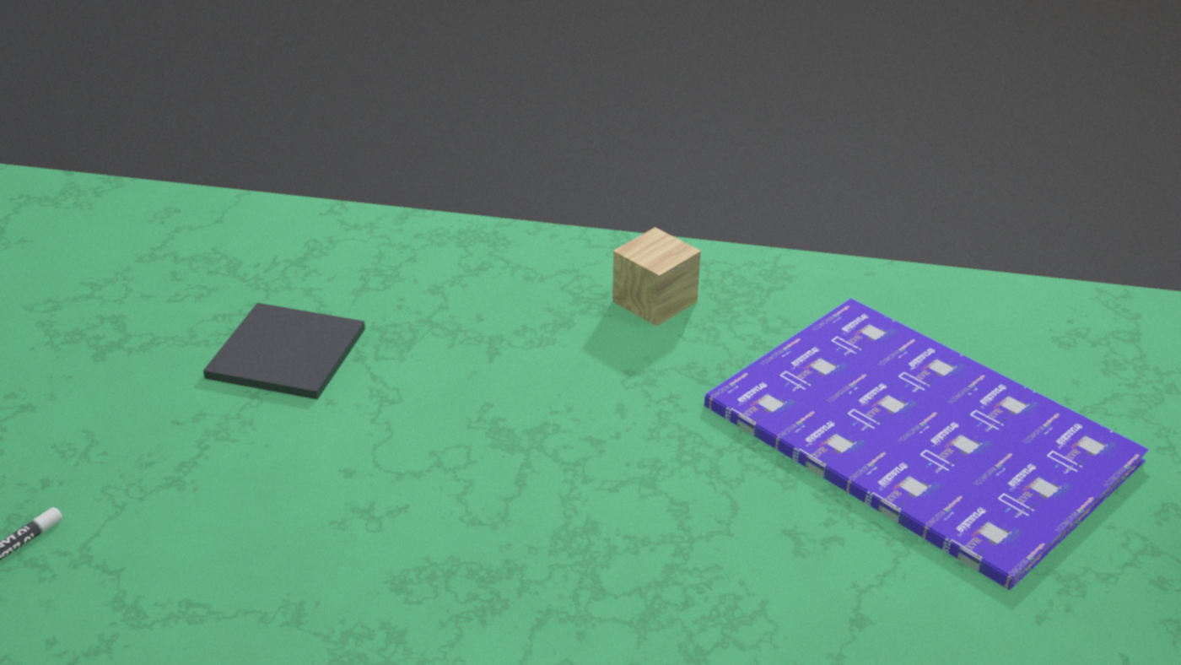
Q: Next: the surface at (x=228, y=567) or the tile at (x=285, y=350), which is closer to the camera?
A: surface at (x=228, y=567)
Q: How far is the cube at (x=655, y=276) from where the picture was taken in cm? Leave out the unit.
A: 91.5
Q: How far away does the surface at (x=180, y=359) sit from the point where this was shot in cm? Leave out the unit.
A: 90.4
